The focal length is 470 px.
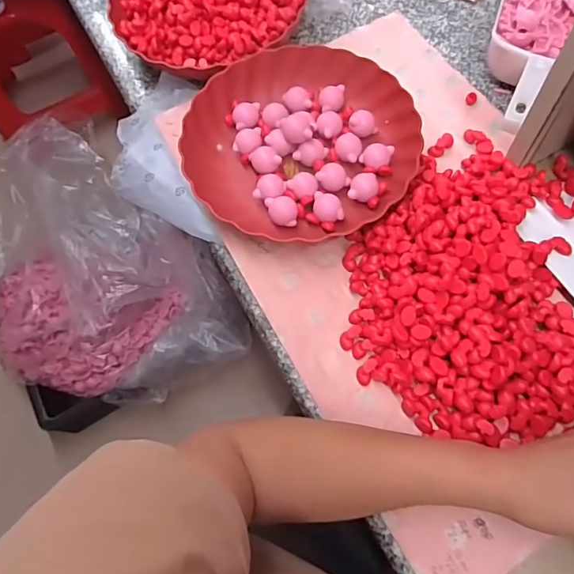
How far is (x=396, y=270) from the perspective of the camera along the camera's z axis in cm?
43.9

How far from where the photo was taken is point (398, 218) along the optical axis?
442mm

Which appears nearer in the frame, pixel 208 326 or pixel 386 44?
pixel 386 44

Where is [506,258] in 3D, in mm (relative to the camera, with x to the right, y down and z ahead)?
(192, -26, 390)

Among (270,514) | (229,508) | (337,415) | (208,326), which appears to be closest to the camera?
(229,508)

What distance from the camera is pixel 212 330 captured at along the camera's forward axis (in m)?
1.049

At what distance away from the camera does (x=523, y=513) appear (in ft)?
0.997

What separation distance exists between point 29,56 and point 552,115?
5.822 feet

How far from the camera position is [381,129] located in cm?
51.6

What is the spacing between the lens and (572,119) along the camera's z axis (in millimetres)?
415

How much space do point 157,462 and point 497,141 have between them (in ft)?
1.498

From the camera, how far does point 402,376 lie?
406mm

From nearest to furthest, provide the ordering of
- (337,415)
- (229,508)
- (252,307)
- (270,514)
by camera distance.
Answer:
(229,508)
(270,514)
(337,415)
(252,307)

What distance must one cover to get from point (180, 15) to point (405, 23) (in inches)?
11.11

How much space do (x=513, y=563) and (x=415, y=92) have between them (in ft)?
1.563

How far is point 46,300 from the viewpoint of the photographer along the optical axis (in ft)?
3.537

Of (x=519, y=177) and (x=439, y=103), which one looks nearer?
(x=519, y=177)

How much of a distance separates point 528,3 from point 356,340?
0.437 m

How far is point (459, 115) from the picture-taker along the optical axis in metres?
0.510

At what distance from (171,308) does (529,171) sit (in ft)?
2.875

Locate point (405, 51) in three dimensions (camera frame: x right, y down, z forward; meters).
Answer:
(0.150, -0.297, 0.557)

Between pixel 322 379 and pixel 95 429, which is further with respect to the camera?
pixel 95 429

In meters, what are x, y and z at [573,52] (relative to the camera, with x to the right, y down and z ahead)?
(0.220, -0.180, 0.330)
